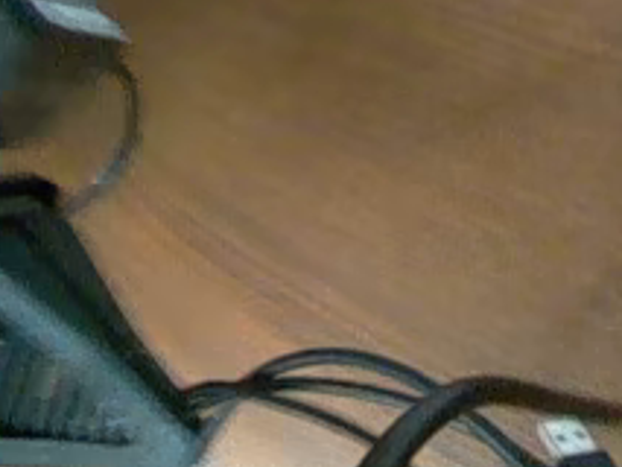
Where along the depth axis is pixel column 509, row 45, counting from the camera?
Pixel column 509, row 45 lies at roughly 45.9 centimeters from the camera.
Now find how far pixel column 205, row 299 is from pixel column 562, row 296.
From pixel column 562, row 296 to pixel column 205, row 299 it is 23.4 centimeters.
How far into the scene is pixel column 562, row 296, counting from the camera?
The distance from the camera to pixel column 562, row 296 comes out to 38.8 centimeters.
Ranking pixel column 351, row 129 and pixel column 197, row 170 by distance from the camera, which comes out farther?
As for pixel column 351, row 129 and pixel column 197, row 170, the farther away is pixel column 197, row 170.
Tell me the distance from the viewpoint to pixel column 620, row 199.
The image puts pixel column 620, row 199 at a depth of 38.4 centimeters.
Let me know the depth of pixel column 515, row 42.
The depth of pixel column 515, row 42 is 45.7 centimeters.
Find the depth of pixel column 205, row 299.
Pixel column 205, row 299 has a depth from the camera of 55.4 centimeters.
